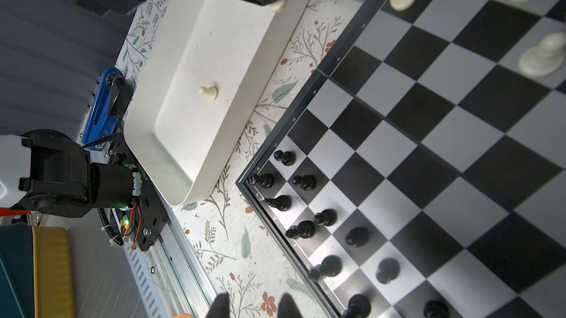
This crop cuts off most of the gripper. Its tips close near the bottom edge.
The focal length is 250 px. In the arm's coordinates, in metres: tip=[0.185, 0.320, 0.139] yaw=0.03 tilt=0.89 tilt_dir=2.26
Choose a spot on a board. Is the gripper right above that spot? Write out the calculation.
Board: at (462, 157)
Where the gripper would land: (339, 266)
Gap right in the image: about 0.076 m
Gap up in the image: about 0.065 m
Image right, in the arm's axes = (cos(yaw), sin(yaw)) = (cos(0.03), sin(0.03)) = (1.000, 0.030)
Image up, in the arm's axes = (-sin(yaw), cos(yaw)) = (-0.030, 1.000)
Move = gap right * image right + gap up * image up = 0.076 * (1.000, 0.030) + 0.065 * (-0.030, 1.000) = (0.074, 0.067) m
Target = tip + move = (0.185, 0.320) + (0.074, 0.067) = (0.259, 0.387) m
Length of the move = sqrt(0.074^2 + 0.067^2) = 0.100 m
Lined up (within 0.02 m)? 0.100 >= 0.02, so no
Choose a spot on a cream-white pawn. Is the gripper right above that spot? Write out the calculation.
Cream-white pawn: at (540, 61)
Where the gripper would land: (339, 266)
Gap right in the image: about 0.111 m
Gap up in the image: about 0.104 m
Image right, in the arm's axes = (cos(yaw), sin(yaw)) = (cos(0.03), sin(0.03)) = (1.000, 0.030)
Image up, in the arm's axes = (-sin(yaw), cos(yaw)) = (-0.030, 1.000)
Move = gap right * image right + gap up * image up = 0.111 * (1.000, 0.030) + 0.104 * (-0.030, 1.000) = (0.108, 0.107) m
Target = tip + move = (0.185, 0.320) + (0.108, 0.107) = (0.293, 0.427) m
Length of the move = sqrt(0.108^2 + 0.107^2) = 0.152 m
Lined up (within 0.02 m)? 0.152 >= 0.02, so no
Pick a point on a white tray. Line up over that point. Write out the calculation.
White tray: at (221, 41)
Where the gripper would land: (339, 266)
Gap right in the image: about -0.136 m
Gap up in the image: about 0.239 m
Image right, in the arm's axes = (cos(yaw), sin(yaw)) = (cos(0.03), sin(0.03)) = (1.000, 0.030)
Image up, in the arm's axes = (-sin(yaw), cos(yaw)) = (-0.030, 1.000)
Move = gap right * image right + gap up * image up = -0.136 * (1.000, 0.030) + 0.239 * (-0.030, 1.000) = (-0.143, 0.235) m
Target = tip + move = (0.185, 0.320) + (-0.143, 0.235) = (0.042, 0.555) m
Length of the move = sqrt((-0.143)^2 + 0.235^2) = 0.275 m
Lined up before moving (within 0.02 m)? 0.275 >= 0.02, so no
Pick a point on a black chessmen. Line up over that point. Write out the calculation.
Black chessmen: at (284, 157)
Where the gripper would land: (339, 266)
Gap right in the image: about -0.038 m
Gap up in the image: about 0.079 m
Image right, in the arm's axes = (cos(yaw), sin(yaw)) = (cos(0.03), sin(0.03)) = (1.000, 0.030)
Image up, in the arm's axes = (-sin(yaw), cos(yaw)) = (-0.030, 1.000)
Move = gap right * image right + gap up * image up = -0.038 * (1.000, 0.030) + 0.079 * (-0.030, 1.000) = (-0.040, 0.078) m
Target = tip + move = (0.185, 0.320) + (-0.040, 0.078) = (0.145, 0.398) m
Length of the move = sqrt((-0.040)^2 + 0.078^2) = 0.088 m
Lined up before moving (within 0.02 m)? 0.088 >= 0.02, so no
